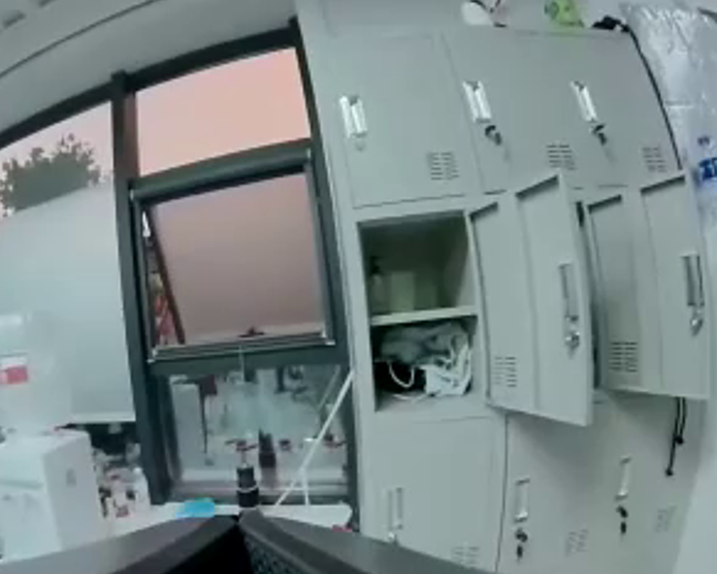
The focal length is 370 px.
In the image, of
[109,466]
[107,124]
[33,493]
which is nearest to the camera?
[33,493]

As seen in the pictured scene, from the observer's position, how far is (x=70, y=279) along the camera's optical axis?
4.787ft

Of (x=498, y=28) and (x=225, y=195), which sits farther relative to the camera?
(x=225, y=195)

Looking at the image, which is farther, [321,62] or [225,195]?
[225,195]

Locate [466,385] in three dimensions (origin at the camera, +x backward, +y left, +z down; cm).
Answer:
(-93.2, -27.4, 23.6)

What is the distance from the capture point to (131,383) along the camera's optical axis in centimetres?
138.2

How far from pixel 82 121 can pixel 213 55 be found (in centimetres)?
79.9

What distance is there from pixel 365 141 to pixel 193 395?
139.8 cm

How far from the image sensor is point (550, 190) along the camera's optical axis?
657 millimetres

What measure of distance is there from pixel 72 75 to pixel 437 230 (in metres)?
1.897

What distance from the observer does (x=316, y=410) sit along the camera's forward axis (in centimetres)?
166.5

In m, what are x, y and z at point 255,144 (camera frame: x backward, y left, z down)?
(-1.650, 0.448, -0.674)

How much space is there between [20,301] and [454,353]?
205.4 centimetres

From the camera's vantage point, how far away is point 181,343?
1.652m

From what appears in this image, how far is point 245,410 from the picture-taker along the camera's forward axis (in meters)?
1.639

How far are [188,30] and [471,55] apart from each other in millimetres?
1351

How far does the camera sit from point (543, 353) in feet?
2.247

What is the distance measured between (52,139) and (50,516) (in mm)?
1946

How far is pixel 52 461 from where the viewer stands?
2.731 ft

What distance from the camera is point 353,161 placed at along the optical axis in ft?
2.773

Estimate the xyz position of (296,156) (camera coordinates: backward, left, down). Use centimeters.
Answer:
(-153.3, 23.7, -55.0)

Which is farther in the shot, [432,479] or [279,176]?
[279,176]

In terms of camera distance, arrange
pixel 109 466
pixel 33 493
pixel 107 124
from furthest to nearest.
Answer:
1. pixel 107 124
2. pixel 109 466
3. pixel 33 493
